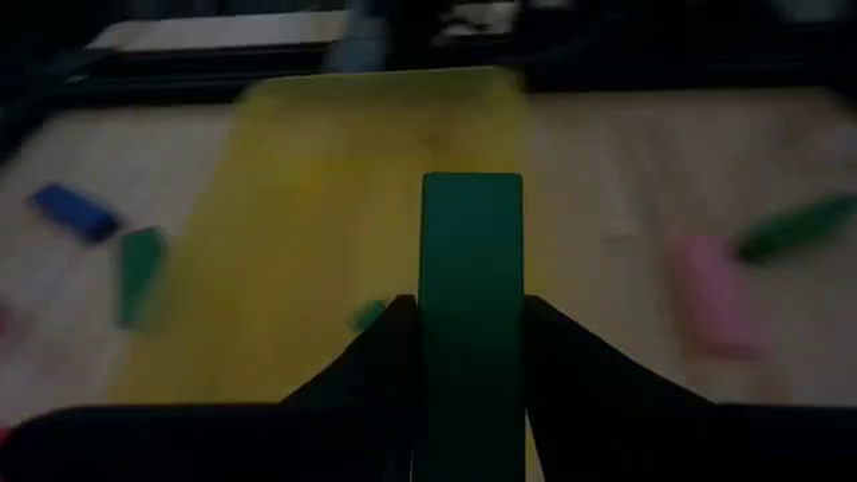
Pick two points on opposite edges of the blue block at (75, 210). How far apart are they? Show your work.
Actual size ~ 2.4 cm
Endpoints: (67, 225), (84, 197)
Size in pixels = sqrt((84 - 67)**2 + (225 - 197)**2) = 33 px
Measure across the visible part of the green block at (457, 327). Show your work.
Actual size ~ 1.9 cm
Endpoints: (423, 327), (518, 327)
Size in pixels = 518 - 423 = 95 px
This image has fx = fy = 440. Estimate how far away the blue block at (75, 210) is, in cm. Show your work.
Depth = focal length * actual size / size in pixels = 440 * 2.4 / 33 = 32.0 cm
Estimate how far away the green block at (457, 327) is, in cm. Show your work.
Depth = focal length * actual size / size in pixels = 440 * 1.9 / 95 = 8.8 cm
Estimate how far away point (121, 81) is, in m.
0.434
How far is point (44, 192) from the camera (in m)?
0.339
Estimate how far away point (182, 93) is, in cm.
41.7
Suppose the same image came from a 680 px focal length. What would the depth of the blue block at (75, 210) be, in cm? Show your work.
Depth = focal length * actual size / size in pixels = 680 * 2.4 / 33 = 49.5 cm
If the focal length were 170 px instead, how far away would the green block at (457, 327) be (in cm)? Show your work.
Depth = focal length * actual size / size in pixels = 170 * 1.9 / 95 = 3.4 cm
